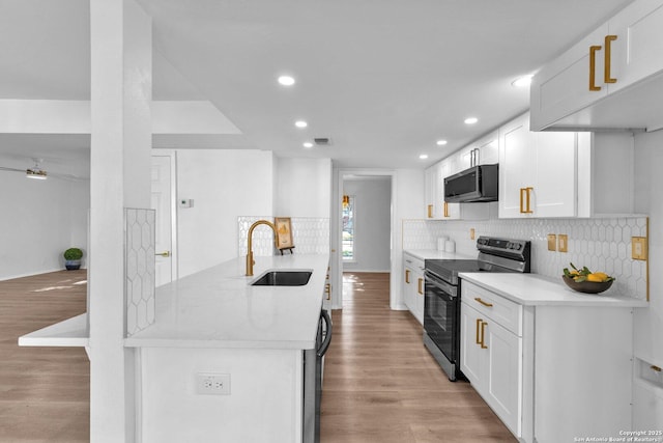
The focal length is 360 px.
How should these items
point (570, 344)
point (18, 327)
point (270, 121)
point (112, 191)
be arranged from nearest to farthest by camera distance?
point (112, 191)
point (570, 344)
point (270, 121)
point (18, 327)

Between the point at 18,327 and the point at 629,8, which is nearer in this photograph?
the point at 629,8

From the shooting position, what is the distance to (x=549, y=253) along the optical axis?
2.81 metres

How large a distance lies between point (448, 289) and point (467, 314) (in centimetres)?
31

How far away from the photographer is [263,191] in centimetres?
428

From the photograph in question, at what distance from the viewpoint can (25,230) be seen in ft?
23.8

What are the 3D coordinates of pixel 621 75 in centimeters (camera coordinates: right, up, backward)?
(109, 55, -137)

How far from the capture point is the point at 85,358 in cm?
340

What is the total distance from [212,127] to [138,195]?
7.59 ft

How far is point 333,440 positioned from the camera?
2158 millimetres

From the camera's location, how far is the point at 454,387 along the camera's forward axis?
2852 mm

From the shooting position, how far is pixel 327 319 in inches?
66.1

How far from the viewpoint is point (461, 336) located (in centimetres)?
293

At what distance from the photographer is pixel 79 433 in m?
2.26

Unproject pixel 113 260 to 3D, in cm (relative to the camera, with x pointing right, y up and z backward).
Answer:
(-75, -14, -126)

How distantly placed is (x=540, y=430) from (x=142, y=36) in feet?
8.75

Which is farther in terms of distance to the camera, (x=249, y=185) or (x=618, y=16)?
(x=249, y=185)

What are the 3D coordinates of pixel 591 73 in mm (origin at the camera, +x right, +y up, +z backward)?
(1061, 606, -1487)

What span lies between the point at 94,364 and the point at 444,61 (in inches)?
79.5

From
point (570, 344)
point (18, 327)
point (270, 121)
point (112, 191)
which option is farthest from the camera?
point (18, 327)

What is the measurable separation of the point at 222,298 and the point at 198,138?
7.44 ft

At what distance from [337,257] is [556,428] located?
3719 millimetres

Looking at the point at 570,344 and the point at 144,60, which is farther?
the point at 570,344
